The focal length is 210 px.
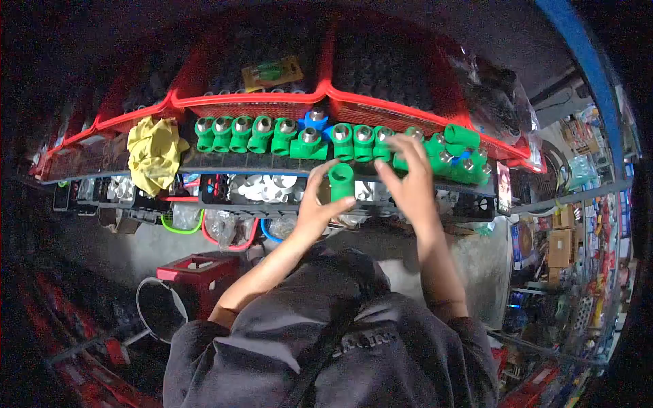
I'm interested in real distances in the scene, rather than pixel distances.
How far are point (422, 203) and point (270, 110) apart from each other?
0.947 ft

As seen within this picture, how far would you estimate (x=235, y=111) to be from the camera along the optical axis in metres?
0.32

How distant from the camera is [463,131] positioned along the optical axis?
288 mm

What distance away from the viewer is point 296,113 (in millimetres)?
339

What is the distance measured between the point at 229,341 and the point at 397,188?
0.867 feet

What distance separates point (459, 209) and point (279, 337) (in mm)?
934

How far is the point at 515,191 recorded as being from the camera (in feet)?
1.47

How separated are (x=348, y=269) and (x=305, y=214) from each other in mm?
142

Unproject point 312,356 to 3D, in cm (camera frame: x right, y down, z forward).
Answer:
(-1.4, 13.5, 16.0)

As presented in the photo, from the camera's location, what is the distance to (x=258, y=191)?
603 millimetres

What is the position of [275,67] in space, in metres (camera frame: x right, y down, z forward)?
(-0.101, -0.279, 0.327)

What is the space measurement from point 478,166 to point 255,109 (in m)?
0.47

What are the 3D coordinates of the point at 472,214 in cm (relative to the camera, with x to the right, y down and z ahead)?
(70.2, 1.6, 83.3)

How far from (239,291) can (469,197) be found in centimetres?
92.2

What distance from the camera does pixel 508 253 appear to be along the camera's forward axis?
5.077ft

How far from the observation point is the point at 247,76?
1.051ft

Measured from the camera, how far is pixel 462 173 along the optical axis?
377 mm

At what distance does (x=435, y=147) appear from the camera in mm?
368
